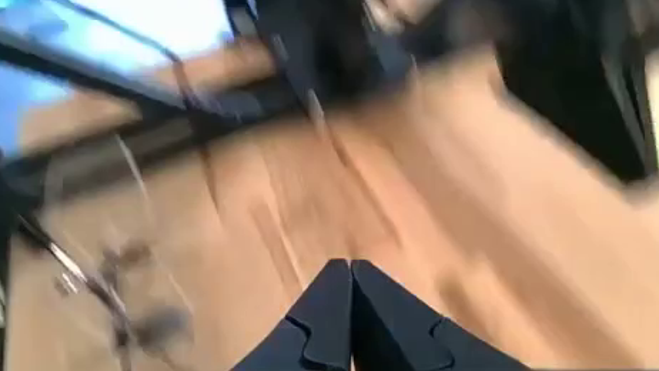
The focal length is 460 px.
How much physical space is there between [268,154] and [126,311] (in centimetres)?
18.8

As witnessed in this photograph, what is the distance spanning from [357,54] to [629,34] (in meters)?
0.277

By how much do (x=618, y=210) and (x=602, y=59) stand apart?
214mm

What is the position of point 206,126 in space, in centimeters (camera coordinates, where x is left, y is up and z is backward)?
(11.8, 5.6, -43.6)

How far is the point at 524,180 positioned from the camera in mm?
396

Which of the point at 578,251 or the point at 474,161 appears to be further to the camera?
the point at 474,161

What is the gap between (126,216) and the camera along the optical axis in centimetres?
40.6

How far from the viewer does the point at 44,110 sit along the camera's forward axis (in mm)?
511

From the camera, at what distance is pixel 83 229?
1.317 ft

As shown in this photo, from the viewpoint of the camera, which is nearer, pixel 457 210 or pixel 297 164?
pixel 457 210

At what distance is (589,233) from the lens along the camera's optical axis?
35.7 cm

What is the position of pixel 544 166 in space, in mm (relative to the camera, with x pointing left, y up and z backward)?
(-185, 16, -404)

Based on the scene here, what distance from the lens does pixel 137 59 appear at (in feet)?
1.878

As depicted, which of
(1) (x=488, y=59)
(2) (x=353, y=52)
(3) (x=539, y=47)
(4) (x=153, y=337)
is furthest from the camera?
(1) (x=488, y=59)

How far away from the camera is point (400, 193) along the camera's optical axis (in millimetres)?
399

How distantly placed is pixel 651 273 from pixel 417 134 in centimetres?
21.3

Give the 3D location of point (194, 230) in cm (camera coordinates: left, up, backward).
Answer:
(11.6, -3.9, -39.1)

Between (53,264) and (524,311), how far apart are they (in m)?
0.376

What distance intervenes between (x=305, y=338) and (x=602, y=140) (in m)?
0.196

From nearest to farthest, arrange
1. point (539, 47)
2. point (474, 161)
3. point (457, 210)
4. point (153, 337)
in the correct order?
1. point (539, 47)
2. point (153, 337)
3. point (457, 210)
4. point (474, 161)

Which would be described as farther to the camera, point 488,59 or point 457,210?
point 488,59

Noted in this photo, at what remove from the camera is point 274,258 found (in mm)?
366

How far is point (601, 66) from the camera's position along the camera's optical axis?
20.2 centimetres
